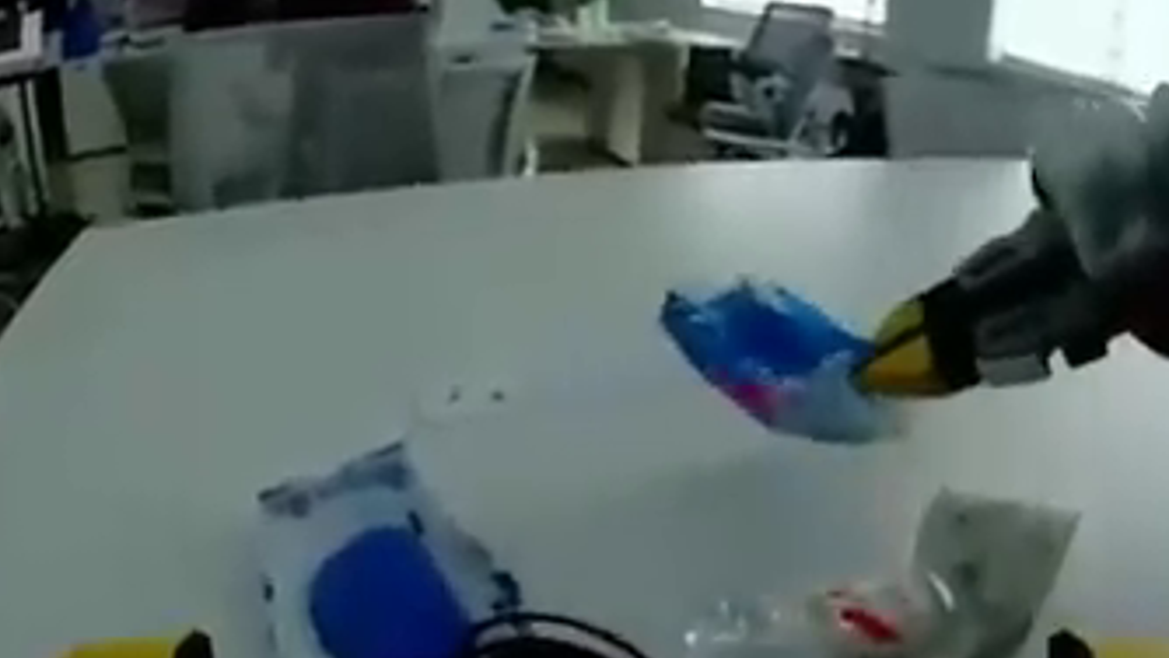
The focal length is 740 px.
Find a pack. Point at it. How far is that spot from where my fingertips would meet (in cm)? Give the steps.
Where the fingertips would meet: pixel (659, 573), depth ~ 12.4 cm
Pack: pixel (754, 351), depth ~ 39.8 cm
Ahead = object depth - fingertip depth = 39.8 - 12.4 = 27.4 cm
Right of the fingertips ~ 4.6 cm
Down from the fingertips ~ -1.6 cm
Straight-line distance = sqrt(ahead**2 + right**2 + down**2) = sqrt(27.4**2 + 4.6**2 + (-1.6)**2) = 27.8 cm
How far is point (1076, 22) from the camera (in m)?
2.18
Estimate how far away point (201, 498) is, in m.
0.41
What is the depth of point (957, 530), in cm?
37.5
